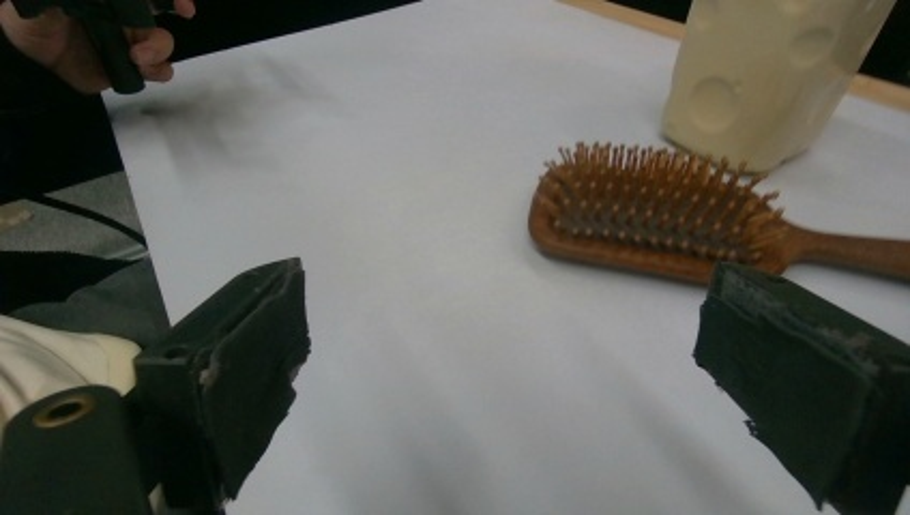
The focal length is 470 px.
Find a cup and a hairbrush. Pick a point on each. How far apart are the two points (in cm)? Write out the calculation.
Cup: at (771, 52), depth ≈ 24.6 cm
Hairbrush: at (649, 209), depth ≈ 24.0 cm
Difference in the image plane ≈ 10.9 cm
Depth difference = 24.6 - 24.0 = 0.6 cm
Straight-line distance = √(difference in the image plane² + depth difference²) = √(10.9² + 0.6²) = 10.9 cm
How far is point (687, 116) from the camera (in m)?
0.304
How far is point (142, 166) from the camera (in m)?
0.349
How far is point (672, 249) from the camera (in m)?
0.234
